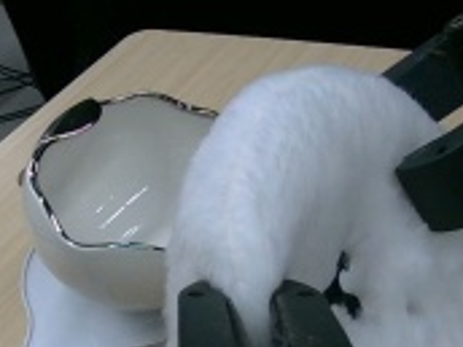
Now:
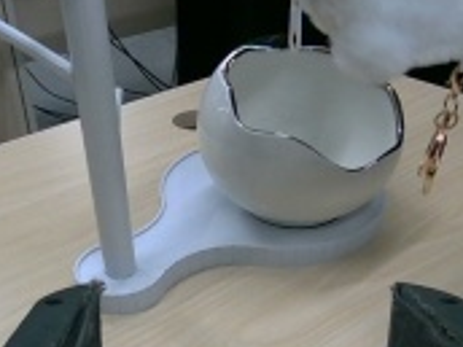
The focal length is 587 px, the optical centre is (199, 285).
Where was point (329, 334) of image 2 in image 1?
out of view
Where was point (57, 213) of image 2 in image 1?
out of view
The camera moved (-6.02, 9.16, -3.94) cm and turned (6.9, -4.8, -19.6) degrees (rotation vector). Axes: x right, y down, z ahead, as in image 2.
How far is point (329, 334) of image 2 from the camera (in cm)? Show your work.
Match in image 1: out of view, so can't triangulate
Depth by eye ≈ 33.5 cm
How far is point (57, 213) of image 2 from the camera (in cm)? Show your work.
Match in image 1: out of view, so can't triangulate
Depth by eye ≈ 44.3 cm
